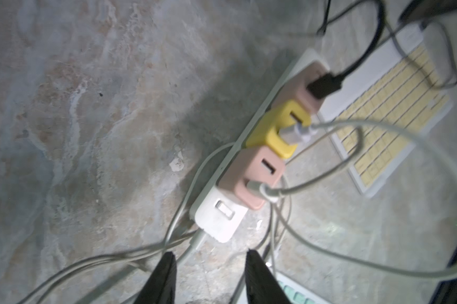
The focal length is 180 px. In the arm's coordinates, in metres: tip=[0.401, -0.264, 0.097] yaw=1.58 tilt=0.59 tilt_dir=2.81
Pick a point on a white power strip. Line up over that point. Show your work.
White power strip: pixel (217, 216)
Going straight down, the gripper lands at: (190, 219)
Gap right in the picture ≈ 0.020 m
Gap up in the picture ≈ 0.008 m
Picture right, in the arm's axes = (cos(yaw), sin(yaw)) = (cos(1.58), sin(1.58)) = (-0.009, 1.000)
Picture up, in the arm's axes = (-sin(yaw), cos(yaw)) = (-1.000, -0.009)
Move = gap right × picture right + gap up × picture up = 0.020 × (-0.009, 1.000) + 0.008 × (-1.000, -0.009) = (-0.008, 0.020) m
Goal = tip + move = (0.401, -0.264) + (-0.008, 0.020) = (0.393, -0.244) m
Length of the move = √((-0.008)² + 0.020²) = 0.022 m
Lined up before the move (within 0.02 m)? 0.022 ≥ 0.02, so no
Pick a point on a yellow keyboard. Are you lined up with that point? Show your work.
Yellow keyboard: pixel (387, 112)
Going straight down, the gripper lands at: (190, 219)
Gap right in the picture ≈ 0.287 m
Gap up in the picture ≈ 0.126 m
Picture right, in the arm's axes = (cos(yaw), sin(yaw)) = (cos(1.58), sin(1.58)) = (-0.009, 1.000)
Picture up, in the arm's axes = (-sin(yaw), cos(yaw)) = (-1.000, -0.009)
Move = gap right × picture right + gap up × picture up = 0.287 × (-0.009, 1.000) + 0.126 × (-1.000, -0.009) = (-0.129, 0.286) m
Goal = tip + move = (0.401, -0.264) + (-0.129, 0.286) = (0.272, 0.022) m
Length of the move = √((-0.129)² + 0.286²) = 0.314 m
Lined up (within 0.02 m)? 0.314 ≥ 0.02, so no
